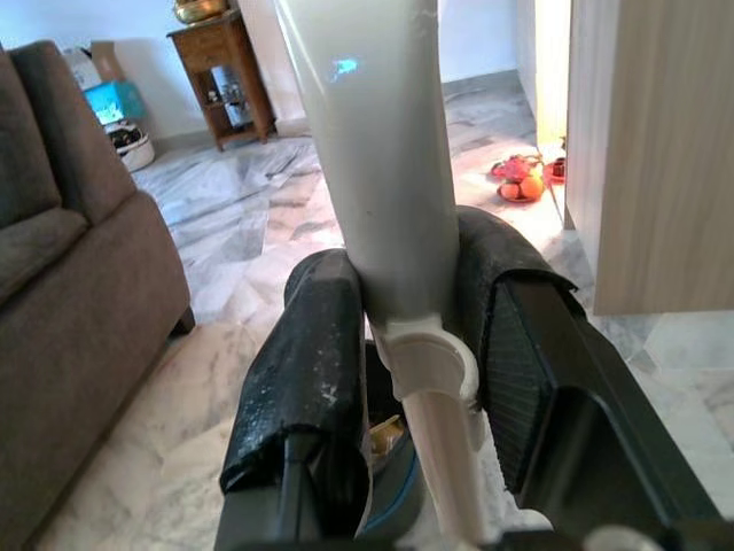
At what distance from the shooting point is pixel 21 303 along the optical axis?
88.2 centimetres

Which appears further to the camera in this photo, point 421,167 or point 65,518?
point 65,518

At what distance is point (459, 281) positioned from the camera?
83mm

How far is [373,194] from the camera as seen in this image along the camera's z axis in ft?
0.247

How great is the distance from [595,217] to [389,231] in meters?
1.054

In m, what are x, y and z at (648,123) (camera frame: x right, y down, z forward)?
(0.500, -0.258, 0.830)

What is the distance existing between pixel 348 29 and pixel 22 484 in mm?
1125

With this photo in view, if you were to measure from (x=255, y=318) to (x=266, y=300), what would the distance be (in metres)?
0.087

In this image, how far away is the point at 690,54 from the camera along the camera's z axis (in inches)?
29.67

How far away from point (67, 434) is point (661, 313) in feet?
4.346

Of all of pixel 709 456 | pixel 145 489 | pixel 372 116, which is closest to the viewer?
pixel 372 116

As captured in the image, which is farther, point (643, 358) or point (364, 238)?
point (643, 358)

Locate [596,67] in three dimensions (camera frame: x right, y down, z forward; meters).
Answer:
(0.447, -0.392, 0.909)

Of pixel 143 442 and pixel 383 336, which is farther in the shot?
pixel 143 442

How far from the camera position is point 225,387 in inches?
48.05

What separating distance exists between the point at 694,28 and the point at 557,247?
2.299 feet

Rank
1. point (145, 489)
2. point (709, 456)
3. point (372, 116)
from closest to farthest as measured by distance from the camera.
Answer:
1. point (372, 116)
2. point (709, 456)
3. point (145, 489)

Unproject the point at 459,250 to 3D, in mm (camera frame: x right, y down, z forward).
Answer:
(16, -3, 84)

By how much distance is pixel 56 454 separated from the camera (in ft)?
3.108

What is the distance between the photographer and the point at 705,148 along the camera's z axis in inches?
32.95

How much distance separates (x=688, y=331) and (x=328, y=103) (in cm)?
119.4

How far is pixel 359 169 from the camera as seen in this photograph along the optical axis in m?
0.074

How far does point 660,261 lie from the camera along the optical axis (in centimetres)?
98.7
